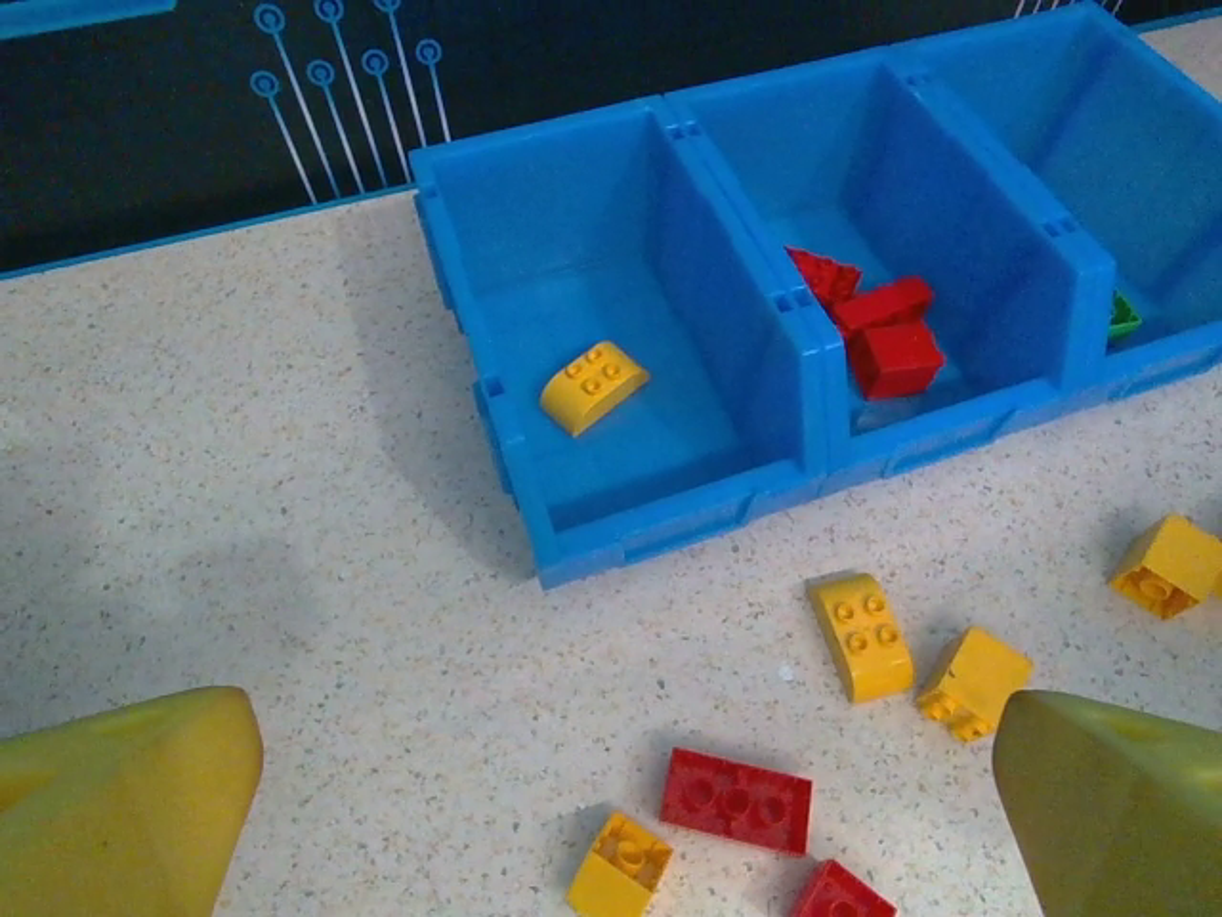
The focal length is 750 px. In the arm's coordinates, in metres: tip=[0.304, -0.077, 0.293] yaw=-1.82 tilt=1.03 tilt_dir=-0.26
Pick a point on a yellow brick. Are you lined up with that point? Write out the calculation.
Yellow brick: pixel (978, 673)
Spot straight below the gripper: (610, 863)
Offset right in the picture ≈ 0.171 m
Offset up in the picture ≈ 0.080 m
Picture right, in the arm's axes = (cos(yaw), sin(yaw)) = (cos(-1.82), sin(-1.82)) = (-0.247, -0.969)
Picture up, in the arm's axes = (-sin(yaw), cos(yaw)) = (0.969, -0.247)
Move = offset right × picture right + offset up × picture up = 0.171 × (-0.247, -0.969) + 0.080 × (0.969, -0.247) = (0.035, -0.185) m
Goal = tip + move = (0.304, -0.077) + (0.035, -0.185) = (0.339, -0.262) m
Distance to move = √(0.035² + (-0.185)²) = 0.188 m
Lined up (within 0.02 m)? 0.188 ≥ 0.02, so no
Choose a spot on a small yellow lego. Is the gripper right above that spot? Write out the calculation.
Small yellow lego: pixel (596, 383)
Spot straight below the gripper: (610, 863)
Offset right in the picture ≈ -0.012 m
Offset up in the picture ≈ 0.250 m
Picture right, in the arm's axes = (cos(yaw), sin(yaw)) = (cos(-1.82), sin(-1.82)) = (-0.247, -0.969)
Picture up, in the arm's axes = (-sin(yaw), cos(yaw)) = (0.969, -0.247)
Move = offset right × picture right + offset up × picture up = -0.012 × (-0.247, -0.969) + 0.250 × (0.969, -0.247) = (0.245, -0.050) m
Goal = tip + move = (0.304, -0.077) + (0.245, -0.050) = (0.549, -0.127) m
Distance to move = √(0.245² + (-0.050)²) = 0.250 m
Lined up (within 0.02 m)? 0.250 ≥ 0.02, so no
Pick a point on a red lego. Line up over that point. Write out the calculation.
Red lego: pixel (732, 801)
Spot straight below the gripper: (610, 863)
Offset right in the picture ≈ 0.054 m
Offset up in the picture ≈ 0.025 m
Picture right, in the arm's axes = (cos(yaw), sin(yaw)) = (cos(-1.82), sin(-1.82)) = (-0.247, -0.969)
Picture up, in the arm's axes = (-sin(yaw), cos(yaw)) = (0.969, -0.247)
Move = offset right × picture right + offset up × picture up = 0.054 × (-0.247, -0.969) + 0.025 × (0.969, -0.247) = (0.011, -0.059) m
Goal = tip + move = (0.304, -0.077) + (0.011, -0.059) = (0.315, -0.136) m
Distance to move = √(0.011² + (-0.059)²) = 0.060 m
Lined up to begin with (within 0.02 m)? 0.060 ≥ 0.02, so no
